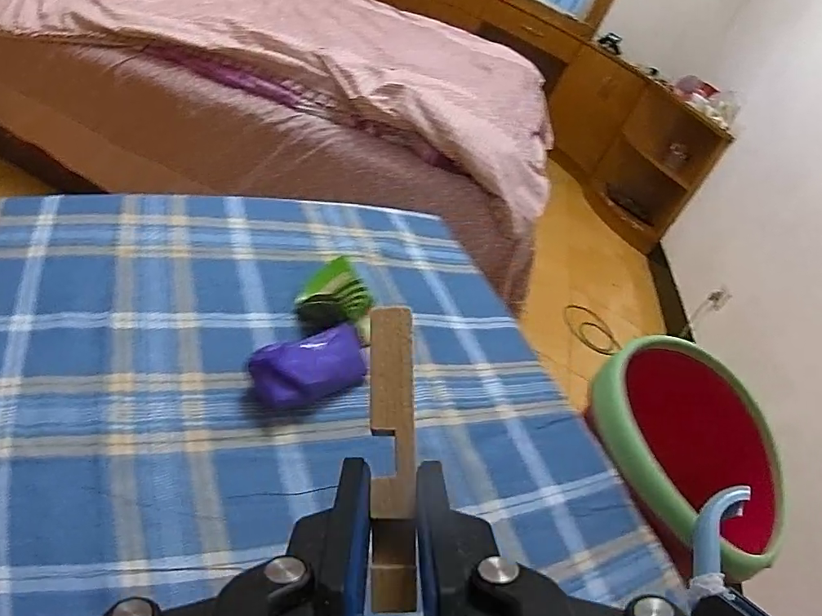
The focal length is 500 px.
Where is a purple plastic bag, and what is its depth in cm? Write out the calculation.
Position in the image: (292, 374)
Edges: (299, 340), (316, 400)
Span in the image = sqrt((316 - 299)**2 + (400 - 340)**2) = 62 px
Actual span ~ 3.4 cm
Depth = focal length * actual span / span in the image = 500 * 3.4 / 62 = 27.4 cm
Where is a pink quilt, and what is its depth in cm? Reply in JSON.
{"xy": [333, 58], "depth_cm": 85.8}
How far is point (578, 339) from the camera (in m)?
1.552
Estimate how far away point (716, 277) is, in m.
1.677
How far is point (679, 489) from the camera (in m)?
0.498
